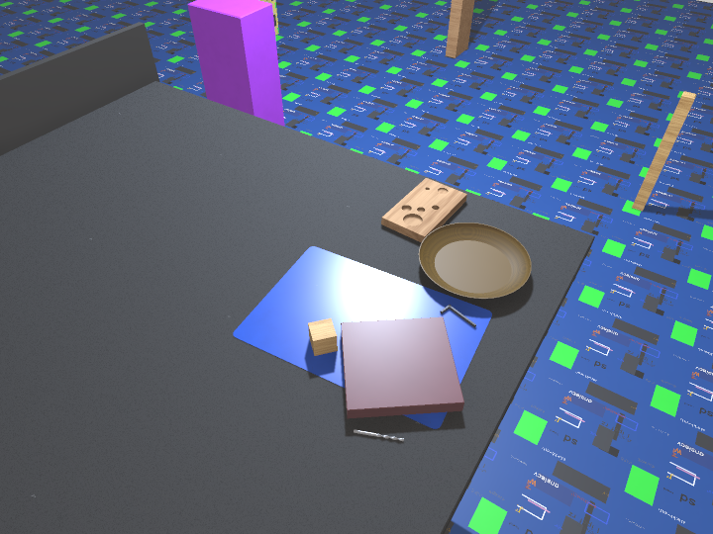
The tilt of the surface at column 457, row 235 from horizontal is 27 degrees.
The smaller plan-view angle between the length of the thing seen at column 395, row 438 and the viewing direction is 79 degrees.
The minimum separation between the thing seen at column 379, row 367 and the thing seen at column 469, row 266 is 6 cm.
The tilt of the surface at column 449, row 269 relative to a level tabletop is 0 degrees.
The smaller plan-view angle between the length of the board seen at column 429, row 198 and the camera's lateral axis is 54 degrees.
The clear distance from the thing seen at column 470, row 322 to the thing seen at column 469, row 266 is 2 cm.
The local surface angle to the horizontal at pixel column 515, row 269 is 25 degrees.
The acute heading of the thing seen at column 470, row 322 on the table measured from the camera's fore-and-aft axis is 41 degrees.
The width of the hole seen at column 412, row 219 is 4 cm.
